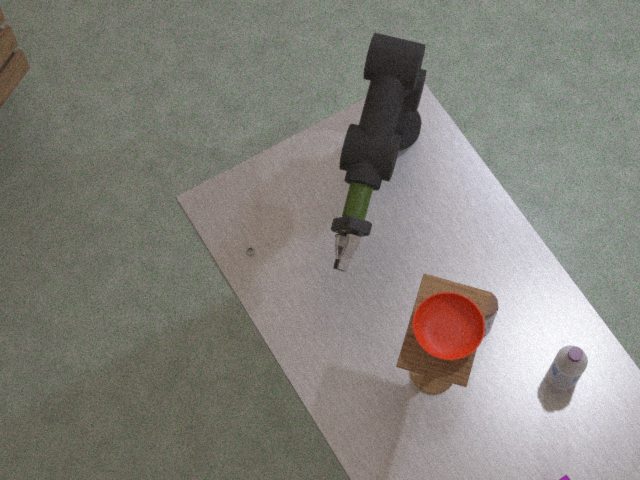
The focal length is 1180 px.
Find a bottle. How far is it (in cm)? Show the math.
Position in the image: (567, 367)
Endpoints: (554, 359), (581, 375)
Span in pixels = √((581 - 554)² + (375 - 359)²) = 31 px
True span ≈ 6.3 cm
Distance = focal length × true span / span in pixels = 1180 × 6.3 / 31 = 239.8 cm
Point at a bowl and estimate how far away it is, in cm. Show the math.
Position in the image: (448, 325)
Endpoints: (413, 326), (484, 326)
Span in pixels = 484 - 413 = 71 px
True span ≈ 13.8 cm
Distance = focal length × true span / span in pixels = 1180 × 13.8 / 71 = 229.4 cm
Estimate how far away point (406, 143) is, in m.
2.772
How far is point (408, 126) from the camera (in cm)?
277.7
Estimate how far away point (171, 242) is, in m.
3.441
